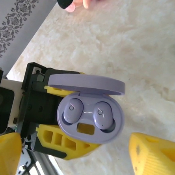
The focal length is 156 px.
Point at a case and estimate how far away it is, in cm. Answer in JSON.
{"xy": [85, 129], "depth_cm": 13.1}
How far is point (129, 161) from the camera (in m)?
0.281
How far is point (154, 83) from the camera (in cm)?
29.9
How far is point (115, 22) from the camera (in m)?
0.400
